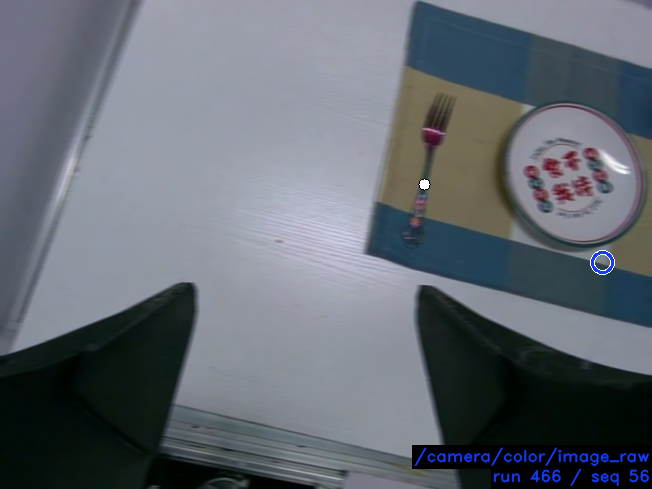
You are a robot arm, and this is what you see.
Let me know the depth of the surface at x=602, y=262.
52.0 centimetres
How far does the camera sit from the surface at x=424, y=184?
50.8 centimetres
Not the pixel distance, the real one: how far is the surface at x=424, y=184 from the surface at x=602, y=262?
25.9 centimetres
